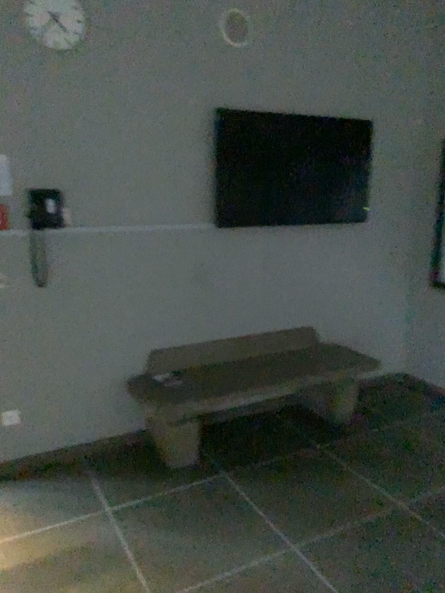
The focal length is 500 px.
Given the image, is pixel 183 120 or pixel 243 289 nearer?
pixel 183 120

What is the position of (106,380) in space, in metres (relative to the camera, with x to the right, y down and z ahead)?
(-0.72, 0.57, 3.14)

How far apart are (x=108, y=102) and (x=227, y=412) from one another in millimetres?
1942

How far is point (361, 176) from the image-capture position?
3674 mm

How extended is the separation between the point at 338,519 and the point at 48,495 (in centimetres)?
155

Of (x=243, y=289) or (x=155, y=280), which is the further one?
(x=243, y=289)

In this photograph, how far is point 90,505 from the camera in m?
2.64

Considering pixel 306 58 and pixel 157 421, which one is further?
pixel 306 58

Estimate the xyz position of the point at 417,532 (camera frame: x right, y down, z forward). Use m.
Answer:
(0.95, 1.18, 2.43)

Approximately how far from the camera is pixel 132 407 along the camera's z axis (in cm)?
325

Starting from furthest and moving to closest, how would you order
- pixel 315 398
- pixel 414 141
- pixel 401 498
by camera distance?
pixel 414 141
pixel 315 398
pixel 401 498

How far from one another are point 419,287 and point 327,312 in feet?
3.09

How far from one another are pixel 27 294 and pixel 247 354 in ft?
4.97

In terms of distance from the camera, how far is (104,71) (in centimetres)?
280

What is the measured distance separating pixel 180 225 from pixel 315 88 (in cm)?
135

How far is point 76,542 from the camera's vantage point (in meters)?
2.38

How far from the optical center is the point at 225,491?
2.77 m

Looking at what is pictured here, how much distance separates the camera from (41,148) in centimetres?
272

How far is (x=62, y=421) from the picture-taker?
121 inches

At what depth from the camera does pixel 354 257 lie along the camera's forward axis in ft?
12.7

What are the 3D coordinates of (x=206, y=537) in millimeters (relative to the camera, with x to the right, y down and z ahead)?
(-74, 1195, 2410)

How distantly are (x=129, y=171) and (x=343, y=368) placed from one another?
191 centimetres

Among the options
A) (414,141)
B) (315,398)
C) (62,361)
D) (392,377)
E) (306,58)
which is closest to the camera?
(62,361)
